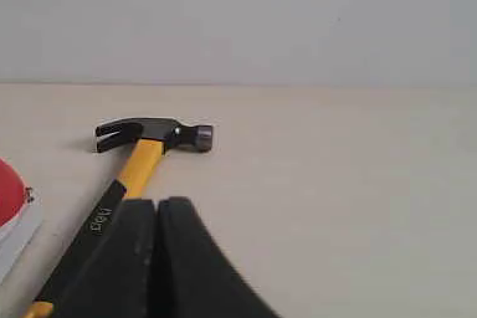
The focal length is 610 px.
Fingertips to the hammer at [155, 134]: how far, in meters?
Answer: About 0.359m.
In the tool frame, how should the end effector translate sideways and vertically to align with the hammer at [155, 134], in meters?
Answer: Right 0.007m / down 0.140m.
